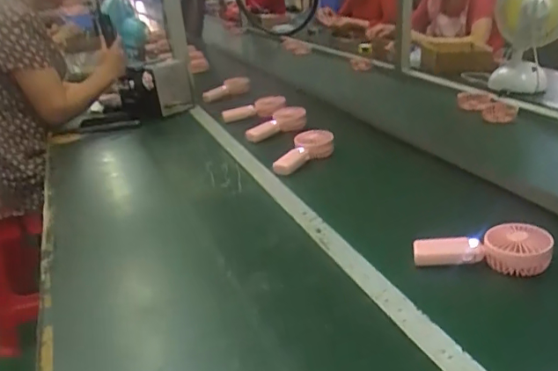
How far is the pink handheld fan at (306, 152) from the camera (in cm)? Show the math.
Edges: (272, 165), (334, 137)
Physical size ≈ 15.0 cm
Apparent size = √((334 - 272)² + (165 - 137)²) = 68 px
Focal length ≈ 530 px
Distance = focal length · physical size / apparent size = 530 · 15.0 / 68 = 116.9 cm
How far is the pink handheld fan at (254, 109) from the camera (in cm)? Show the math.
Edges: (222, 118), (285, 102)
Physical size ≈ 18.3 cm
Apparent size = √((285 - 222)² + (118 - 102)²) = 65 px
Distance = focal length · physical size / apparent size = 530 · 18.3 / 65 = 149.2 cm
